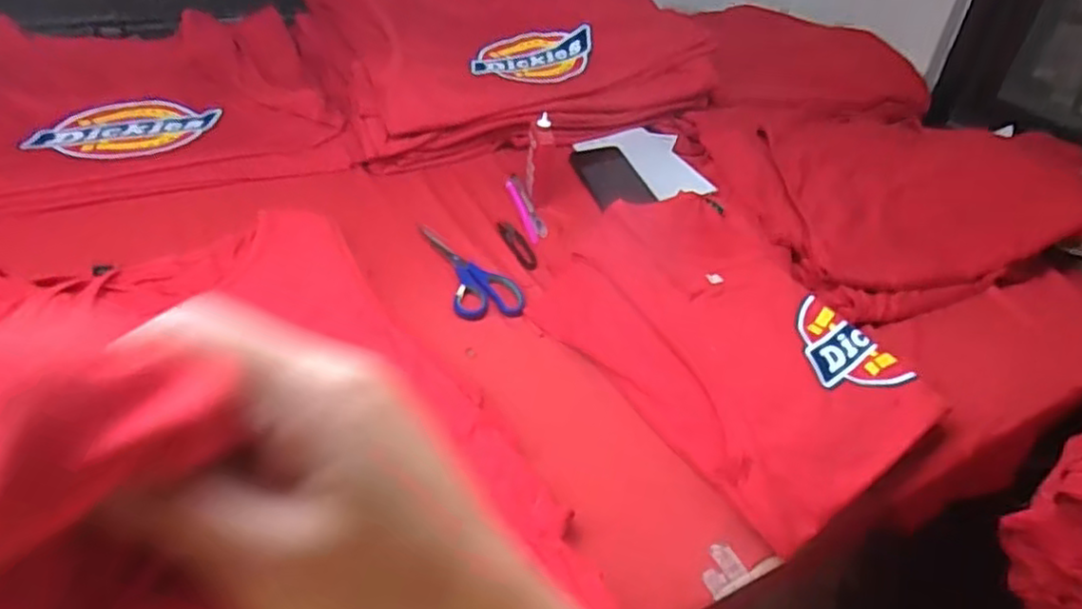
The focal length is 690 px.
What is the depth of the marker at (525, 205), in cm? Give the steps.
Opposite edges: (509, 176), (540, 238)
Physical size across the line of sight ≈ 9.2 cm
Size in the image = √((540 - 509)² + (238 - 176)²) = 69 px
Depth = focal length × physical size / size in the image = 690 × 9.2 / 69 = 92.0 cm
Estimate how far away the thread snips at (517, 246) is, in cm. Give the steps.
Opposite edges: (500, 221), (535, 269)
Physical size across the line of sight ≈ 7.3 cm
Size in the image = √((535 - 500)² + (269 - 221)²) = 59 px
Depth = focal length × physical size / size in the image = 690 × 7.3 / 59 = 85.4 cm
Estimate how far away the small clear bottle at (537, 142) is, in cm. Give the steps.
Opposite edges: (546, 112), (534, 203)
Physical size across the line of sight ≈ 12.0 cm
Size in the image = √((546 - 534)² + (203 - 112)²) = 92 px
Depth = focal length × physical size / size in the image = 690 × 12.0 / 92 = 90.0 cm
